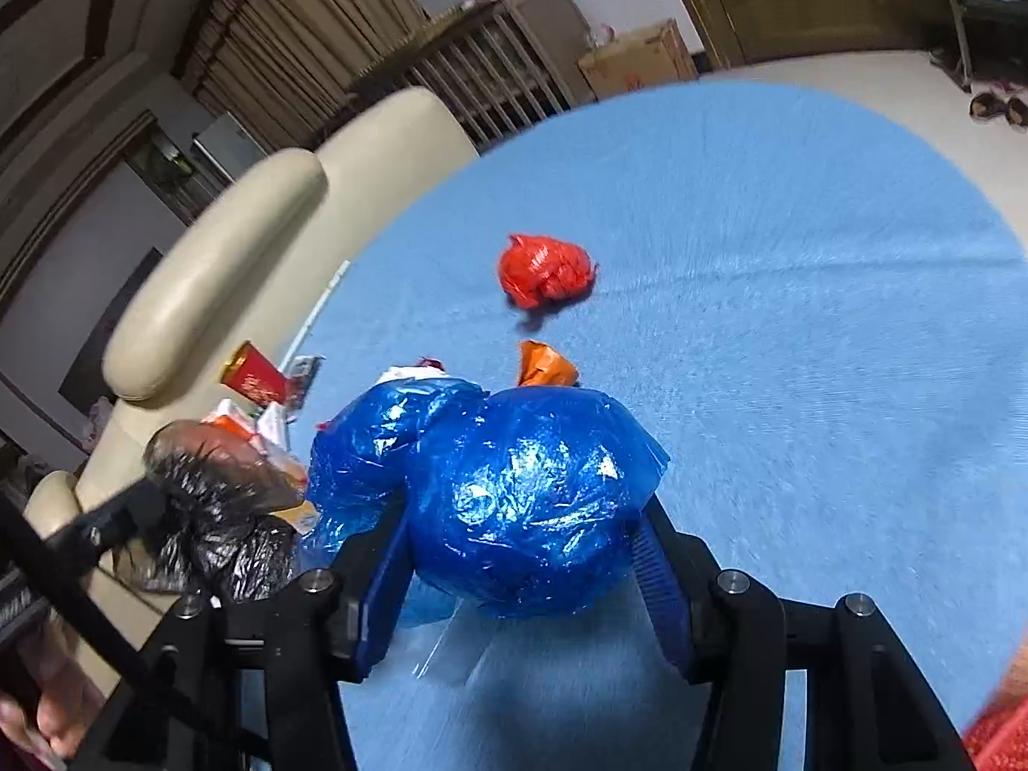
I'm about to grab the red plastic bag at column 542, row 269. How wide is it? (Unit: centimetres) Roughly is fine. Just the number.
5
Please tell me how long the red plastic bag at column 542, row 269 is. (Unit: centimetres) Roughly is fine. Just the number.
7
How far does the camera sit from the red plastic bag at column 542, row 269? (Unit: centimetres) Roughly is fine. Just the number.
31
